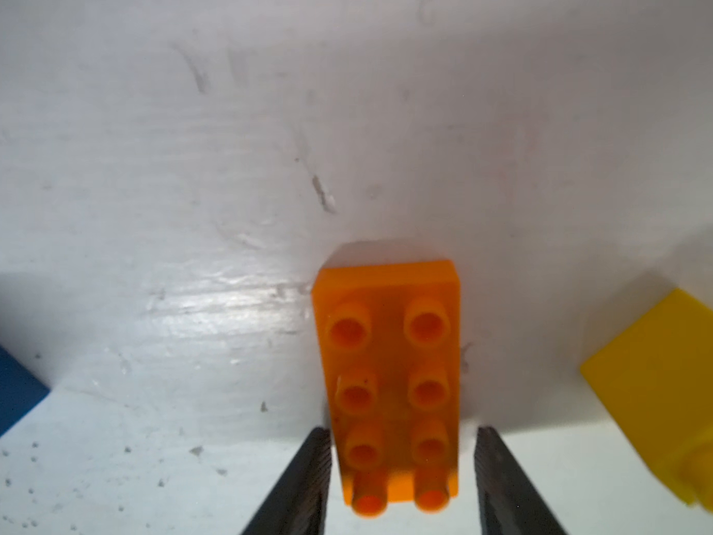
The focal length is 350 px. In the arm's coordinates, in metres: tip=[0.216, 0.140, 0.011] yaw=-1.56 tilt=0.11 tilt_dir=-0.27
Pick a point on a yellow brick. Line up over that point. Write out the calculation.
Yellow brick: at (696, 397)
Spot straight below the gripper: (401, 445)
Gap right in the picture ≈ 0.060 m
Gap up in the picture ≈ 0.029 m
Picture right, in the arm's axes = (cos(yaw), sin(yaw)) = (cos(-1.56), sin(-1.56)) = (0.011, -1.000)
Picture up, in the arm's axes = (-sin(yaw), cos(yaw)) = (1.000, 0.011)
Move = gap right * picture right + gap up * picture up = 0.060 * (0.011, -1.000) + 0.029 * (1.000, 0.011) = (0.030, -0.060) m
Target = tip + move = (0.216, 0.140) + (0.030, -0.060) = (0.246, 0.080) m
Length of the move = sqrt(0.030^2 + (-0.060)^2) = 0.067 m
Lined up already (within 0.02 m)? 0.067 >= 0.02, so no
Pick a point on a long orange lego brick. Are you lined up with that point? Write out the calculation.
Long orange lego brick: at (388, 370)
Spot straight below the gripper: (401, 445)
Gap right in the picture ≈ -0.003 m
Gap up in the picture ≈ 0.029 m
Picture right, in the arm's axes = (cos(yaw), sin(yaw)) = (cos(-1.56), sin(-1.56)) = (0.011, -1.000)
Picture up, in the arm's axes = (-sin(yaw), cos(yaw)) = (1.000, 0.011)
Move = gap right * picture right + gap up * picture up = -0.003 * (0.011, -1.000) + 0.029 * (1.000, 0.011) = (0.029, 0.003) m
Target = tip + move = (0.216, 0.140) + (0.029, 0.003) = (0.245, 0.143) m
Length of the move = sqrt(0.029^2 + 0.003^2) = 0.029 m
Lined up (within 0.02 m)? 0.029 >= 0.02, so no
